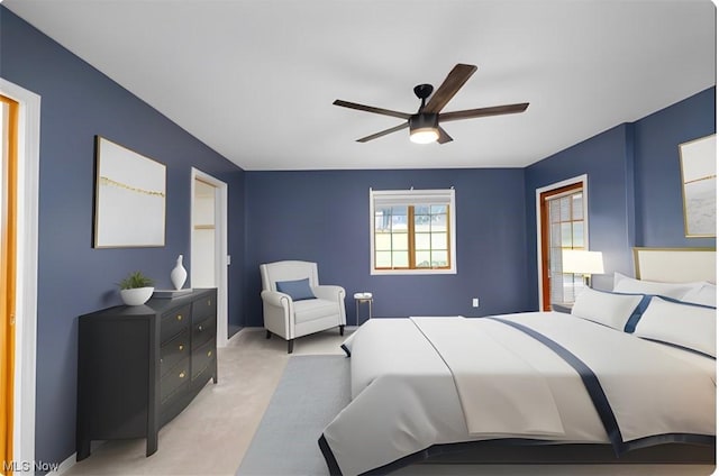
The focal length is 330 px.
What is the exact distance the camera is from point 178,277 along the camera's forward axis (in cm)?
280

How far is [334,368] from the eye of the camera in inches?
128

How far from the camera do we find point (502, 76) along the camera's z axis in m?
2.28

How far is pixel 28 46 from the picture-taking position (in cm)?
170

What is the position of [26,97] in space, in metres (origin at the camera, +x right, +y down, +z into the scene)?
(-1.70, -0.72, 1.67)

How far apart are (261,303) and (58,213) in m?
3.27

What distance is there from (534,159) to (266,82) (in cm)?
387

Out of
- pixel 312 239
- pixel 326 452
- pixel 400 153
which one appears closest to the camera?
pixel 326 452

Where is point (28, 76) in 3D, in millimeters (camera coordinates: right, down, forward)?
(-1704, -830, 1690)

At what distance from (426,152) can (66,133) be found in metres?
3.47

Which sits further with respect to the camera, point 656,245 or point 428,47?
point 656,245

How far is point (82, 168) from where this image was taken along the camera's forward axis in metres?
2.04

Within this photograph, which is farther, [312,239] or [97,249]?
[312,239]

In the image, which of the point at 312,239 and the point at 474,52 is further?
the point at 312,239

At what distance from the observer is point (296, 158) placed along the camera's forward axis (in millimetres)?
4387

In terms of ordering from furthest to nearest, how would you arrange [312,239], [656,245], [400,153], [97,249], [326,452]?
[312,239], [400,153], [656,245], [97,249], [326,452]

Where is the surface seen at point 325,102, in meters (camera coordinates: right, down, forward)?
(-0.28, -1.11, 2.68)

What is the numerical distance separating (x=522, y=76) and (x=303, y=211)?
11.4 ft

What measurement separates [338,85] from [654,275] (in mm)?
3199

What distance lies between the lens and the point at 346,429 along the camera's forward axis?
172cm

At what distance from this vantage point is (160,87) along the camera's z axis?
7.92 feet

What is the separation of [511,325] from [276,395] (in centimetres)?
204

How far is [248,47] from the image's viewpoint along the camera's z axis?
1.93m
